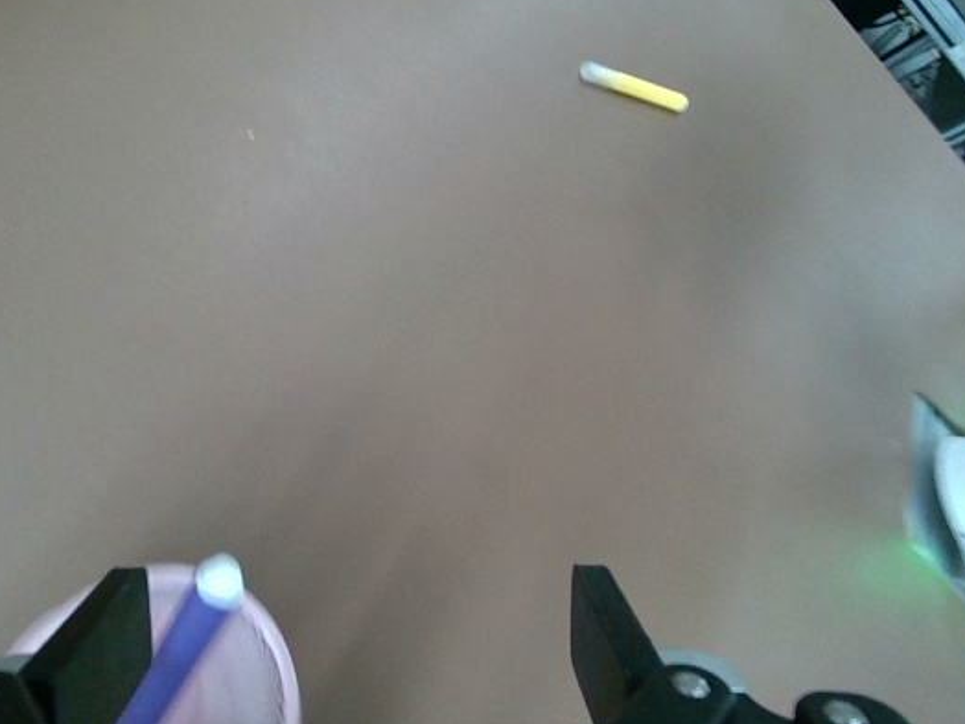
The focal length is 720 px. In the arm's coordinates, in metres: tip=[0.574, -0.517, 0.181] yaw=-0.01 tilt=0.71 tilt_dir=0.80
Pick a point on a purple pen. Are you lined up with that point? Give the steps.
Purple pen: at (183, 656)
Going straight down, the gripper lands at: (169, 600)
Offset right in the image: about -0.023 m
Offset up in the image: about -0.017 m
Image right, in the arm's axes = (cos(yaw), sin(yaw)) = (cos(-0.01), sin(-0.01)) = (1.000, -0.010)
Image up, in the arm's axes = (-sin(yaw), cos(yaw)) = (0.010, 1.000)
Move = offset right * image right + offset up * image up = -0.023 * (1.000, -0.010) + (-0.017) * (0.010, 1.000) = (-0.023, -0.017) m
New position = tip + move = (0.574, -0.517) + (-0.023, -0.017) = (0.551, -0.534) m
Distance to move = sqrt((-0.023)^2 + (-0.017)^2) = 0.029 m
Lined up (within 0.02 m)? 0.029 >= 0.02, so no
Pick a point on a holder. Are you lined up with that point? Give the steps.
Holder: at (264, 680)
Going straight down, the gripper lands at: (169, 600)
Offset right in the image: about 0.023 m
Offset up in the image: about -0.029 m
Image right, in the arm's axes = (cos(yaw), sin(yaw)) = (cos(-0.01), sin(-0.01)) = (1.000, -0.010)
Image up, in the arm's axes = (-sin(yaw), cos(yaw)) = (0.010, 1.000)
Move = offset right * image right + offset up * image up = 0.023 * (1.000, -0.010) + (-0.029) * (0.010, 1.000) = (0.023, -0.029) m
New position = tip + move = (0.574, -0.517) + (0.023, -0.029) = (0.597, -0.546) m
Distance to move = sqrt(0.023^2 + (-0.029)^2) = 0.037 m
Lined up (within 0.02 m)? 0.037 >= 0.02, so no
